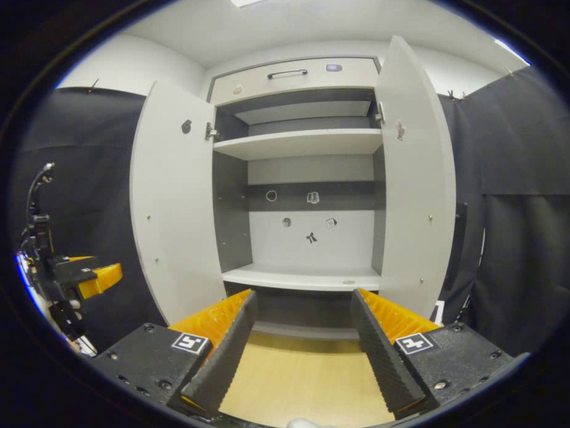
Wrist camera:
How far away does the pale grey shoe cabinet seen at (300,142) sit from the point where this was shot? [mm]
Seen from the camera, the pale grey shoe cabinet seen at (300,142) lies at a depth of 533mm.
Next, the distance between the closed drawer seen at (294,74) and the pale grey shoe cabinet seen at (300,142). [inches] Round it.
distance from the closed drawer seen at (294,74) to the pale grey shoe cabinet seen at (300,142) is roughly 9in
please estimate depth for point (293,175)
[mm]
Looking through the camera, point (293,175) is about 761mm away.
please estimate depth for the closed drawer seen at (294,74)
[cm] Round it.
Looking through the camera, the closed drawer seen at (294,74) is about 41cm away.
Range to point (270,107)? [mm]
Relative to the camera, point (270,107) sits at a depth of 533mm.
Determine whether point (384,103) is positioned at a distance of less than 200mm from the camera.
no
